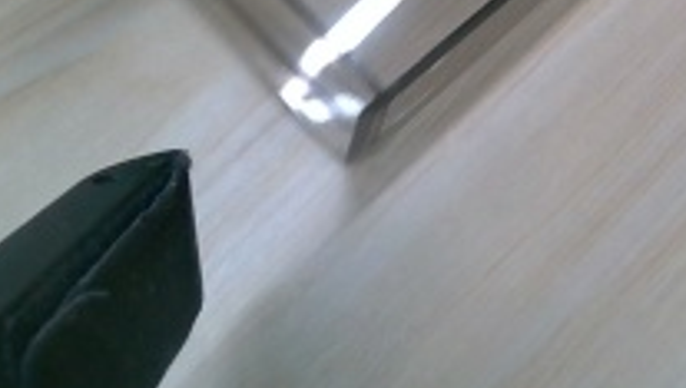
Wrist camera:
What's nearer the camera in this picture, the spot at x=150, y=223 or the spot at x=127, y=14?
the spot at x=150, y=223
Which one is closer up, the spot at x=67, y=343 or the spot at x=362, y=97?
the spot at x=67, y=343
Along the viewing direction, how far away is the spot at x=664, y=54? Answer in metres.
0.169 m
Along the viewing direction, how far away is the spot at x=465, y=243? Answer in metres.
0.154 m
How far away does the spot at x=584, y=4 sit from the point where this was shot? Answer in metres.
0.172 m
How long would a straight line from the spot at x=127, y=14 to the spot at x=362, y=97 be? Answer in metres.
0.055 m
